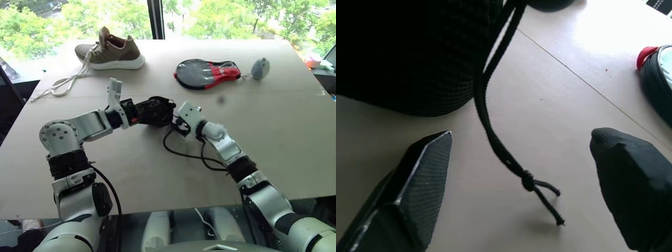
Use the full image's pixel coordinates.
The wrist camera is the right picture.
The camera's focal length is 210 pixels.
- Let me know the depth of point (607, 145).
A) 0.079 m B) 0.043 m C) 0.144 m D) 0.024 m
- A)
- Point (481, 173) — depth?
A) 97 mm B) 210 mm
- A)
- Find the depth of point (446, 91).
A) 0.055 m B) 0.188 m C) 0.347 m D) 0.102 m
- D)
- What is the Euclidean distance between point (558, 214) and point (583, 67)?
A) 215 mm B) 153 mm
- B)
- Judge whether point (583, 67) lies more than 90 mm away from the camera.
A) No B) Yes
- B)
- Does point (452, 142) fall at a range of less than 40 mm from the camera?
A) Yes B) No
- B)
